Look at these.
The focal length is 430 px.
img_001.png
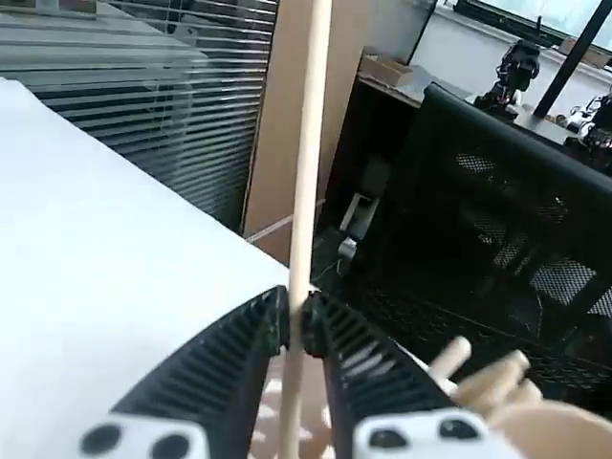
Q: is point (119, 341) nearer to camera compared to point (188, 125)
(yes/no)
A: yes
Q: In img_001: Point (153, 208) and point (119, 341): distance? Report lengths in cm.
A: 17.0cm
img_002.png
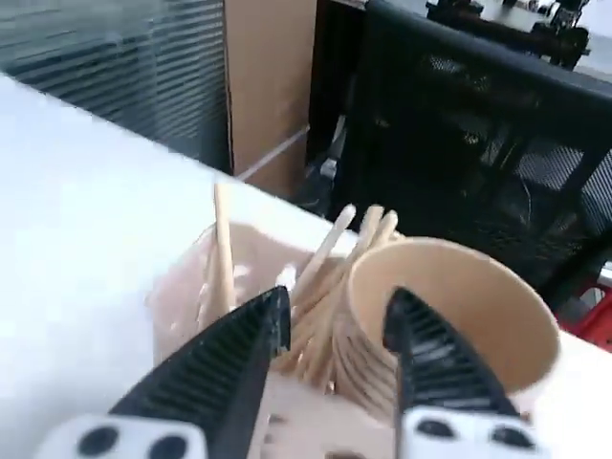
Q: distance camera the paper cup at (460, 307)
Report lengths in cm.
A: 18.8cm
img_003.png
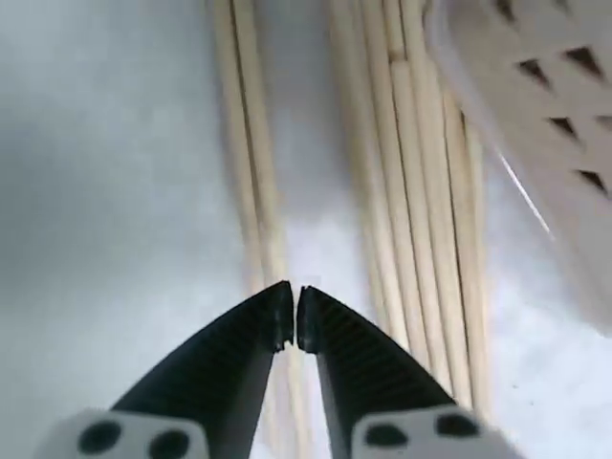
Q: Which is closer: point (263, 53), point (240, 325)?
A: point (240, 325)
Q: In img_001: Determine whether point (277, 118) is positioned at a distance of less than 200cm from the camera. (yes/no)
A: yes
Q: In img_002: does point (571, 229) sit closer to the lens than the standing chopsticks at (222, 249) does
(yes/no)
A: no
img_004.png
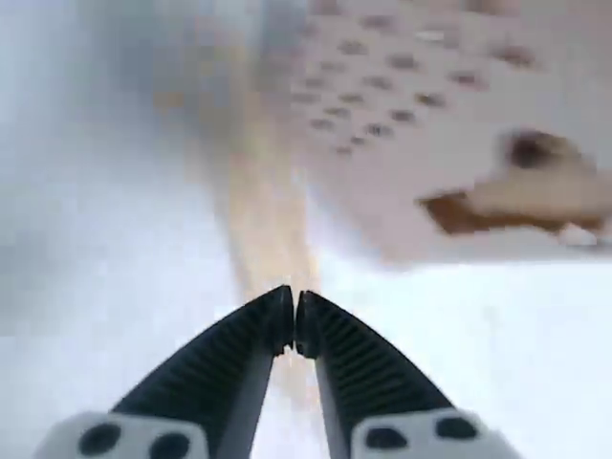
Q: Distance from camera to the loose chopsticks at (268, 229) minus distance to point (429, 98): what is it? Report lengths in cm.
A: 8.8cm
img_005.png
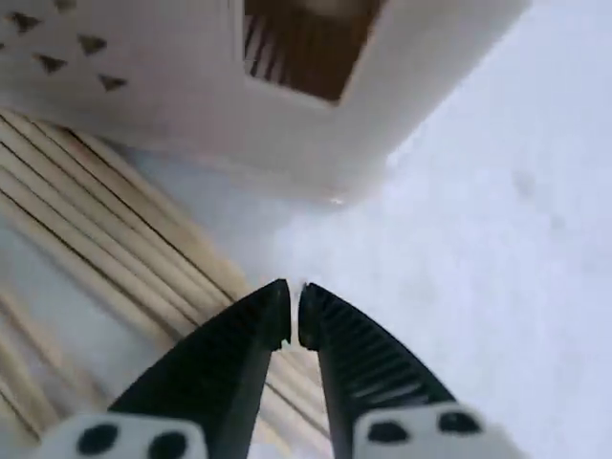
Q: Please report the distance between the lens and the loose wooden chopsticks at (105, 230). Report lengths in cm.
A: 14.8cm
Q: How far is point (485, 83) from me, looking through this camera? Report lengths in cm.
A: 18.4cm
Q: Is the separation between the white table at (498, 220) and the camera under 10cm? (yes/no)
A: no
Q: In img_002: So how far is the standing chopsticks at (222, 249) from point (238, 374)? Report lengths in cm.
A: 10.0cm
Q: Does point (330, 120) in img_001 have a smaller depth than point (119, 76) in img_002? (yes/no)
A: no
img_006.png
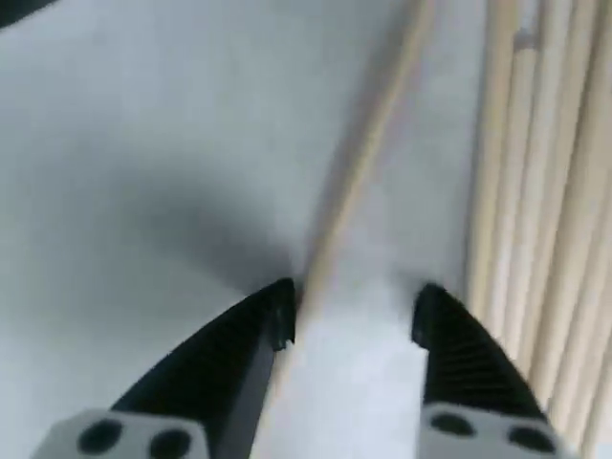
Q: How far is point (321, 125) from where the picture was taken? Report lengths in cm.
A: 13.4cm
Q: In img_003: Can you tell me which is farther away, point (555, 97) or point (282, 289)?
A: point (282, 289)
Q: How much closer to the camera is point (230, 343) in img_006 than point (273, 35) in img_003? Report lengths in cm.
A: 2.5cm
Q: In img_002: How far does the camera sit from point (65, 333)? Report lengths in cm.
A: 31.5cm
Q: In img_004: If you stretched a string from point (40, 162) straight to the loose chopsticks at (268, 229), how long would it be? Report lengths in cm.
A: 11.0cm
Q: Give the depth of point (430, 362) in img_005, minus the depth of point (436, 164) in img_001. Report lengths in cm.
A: -32.5cm
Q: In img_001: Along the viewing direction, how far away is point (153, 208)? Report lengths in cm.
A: 43.8cm
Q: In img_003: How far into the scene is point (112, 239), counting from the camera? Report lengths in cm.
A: 14.5cm
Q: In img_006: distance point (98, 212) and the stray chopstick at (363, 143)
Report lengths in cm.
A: 8.7cm
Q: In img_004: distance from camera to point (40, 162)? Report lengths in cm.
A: 19.7cm
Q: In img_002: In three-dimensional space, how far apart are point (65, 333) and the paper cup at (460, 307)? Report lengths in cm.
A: 27.9cm
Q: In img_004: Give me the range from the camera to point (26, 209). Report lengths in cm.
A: 19.5cm
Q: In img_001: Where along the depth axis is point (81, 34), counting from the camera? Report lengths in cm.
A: 67.3cm
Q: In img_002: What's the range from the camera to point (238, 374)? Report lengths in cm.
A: 9.7cm
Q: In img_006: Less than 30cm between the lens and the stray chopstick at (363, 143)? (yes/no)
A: yes
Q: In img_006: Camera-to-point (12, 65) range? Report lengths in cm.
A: 12.6cm
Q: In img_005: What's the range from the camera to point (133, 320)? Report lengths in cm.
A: 14.5cm
